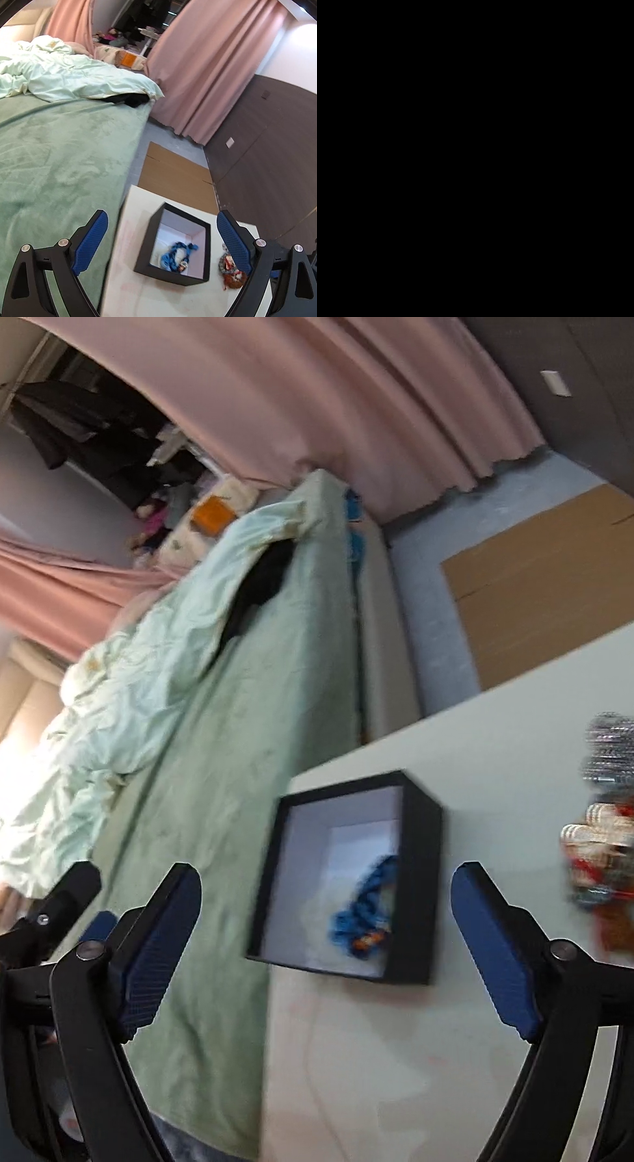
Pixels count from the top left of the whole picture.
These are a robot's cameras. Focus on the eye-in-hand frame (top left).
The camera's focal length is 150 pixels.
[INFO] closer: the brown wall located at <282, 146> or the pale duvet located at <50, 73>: The pale duvet
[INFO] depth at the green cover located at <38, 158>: 9.1 inches
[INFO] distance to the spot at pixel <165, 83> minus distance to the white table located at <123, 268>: 46.4 inches
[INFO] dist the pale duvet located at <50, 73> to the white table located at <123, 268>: 25.9 inches
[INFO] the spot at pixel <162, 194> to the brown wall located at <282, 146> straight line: 33.6 inches
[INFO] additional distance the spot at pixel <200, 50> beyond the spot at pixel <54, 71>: 26.9 inches
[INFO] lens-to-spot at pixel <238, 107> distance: 53.6 inches
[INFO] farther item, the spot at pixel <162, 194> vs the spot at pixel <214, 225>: The spot at pixel <162, 194>
